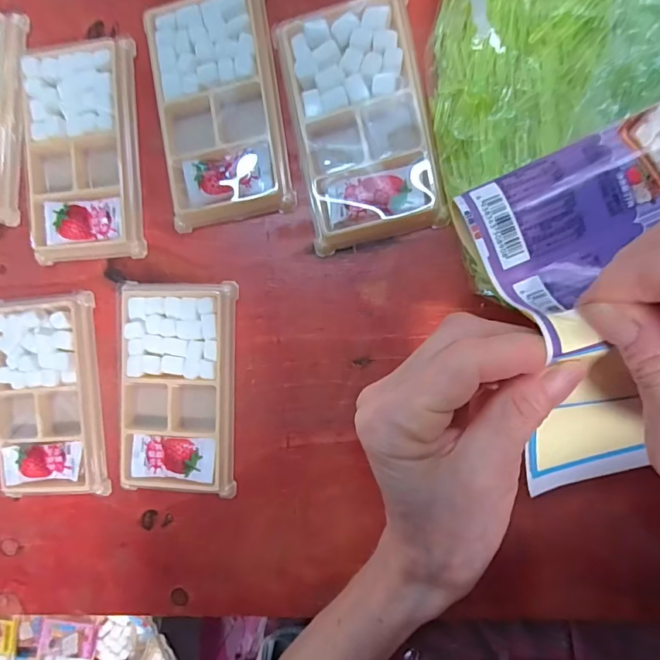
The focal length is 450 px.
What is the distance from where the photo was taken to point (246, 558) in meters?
0.278

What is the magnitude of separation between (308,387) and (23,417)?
208mm

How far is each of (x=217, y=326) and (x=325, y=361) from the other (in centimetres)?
7.1

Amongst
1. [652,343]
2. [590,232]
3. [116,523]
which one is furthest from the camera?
[116,523]

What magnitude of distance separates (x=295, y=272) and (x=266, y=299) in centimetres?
2.5

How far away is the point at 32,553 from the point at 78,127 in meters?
0.294

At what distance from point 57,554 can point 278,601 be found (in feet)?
0.535

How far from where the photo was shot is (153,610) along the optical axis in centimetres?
28.7

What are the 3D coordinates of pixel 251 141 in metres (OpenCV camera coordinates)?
(-0.048, -0.110, 0.285)

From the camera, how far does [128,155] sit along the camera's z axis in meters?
0.303

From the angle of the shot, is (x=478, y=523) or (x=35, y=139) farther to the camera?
(x=35, y=139)

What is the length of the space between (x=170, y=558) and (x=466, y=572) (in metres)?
0.215

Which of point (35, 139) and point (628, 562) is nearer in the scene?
point (628, 562)

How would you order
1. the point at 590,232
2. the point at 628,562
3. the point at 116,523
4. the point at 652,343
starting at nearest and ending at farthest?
1. the point at 652,343
2. the point at 590,232
3. the point at 628,562
4. the point at 116,523

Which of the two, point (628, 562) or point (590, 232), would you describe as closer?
point (590, 232)

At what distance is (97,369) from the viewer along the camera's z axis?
306 millimetres

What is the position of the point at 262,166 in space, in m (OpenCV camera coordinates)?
(-0.041, -0.096, 0.284)

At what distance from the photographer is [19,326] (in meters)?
0.305

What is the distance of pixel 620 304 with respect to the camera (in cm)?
13.8

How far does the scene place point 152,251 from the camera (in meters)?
0.306

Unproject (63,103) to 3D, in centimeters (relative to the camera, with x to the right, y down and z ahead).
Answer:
(-17.3, -14.3, 30.7)

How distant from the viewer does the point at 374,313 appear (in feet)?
0.909

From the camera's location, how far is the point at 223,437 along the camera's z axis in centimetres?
27.9
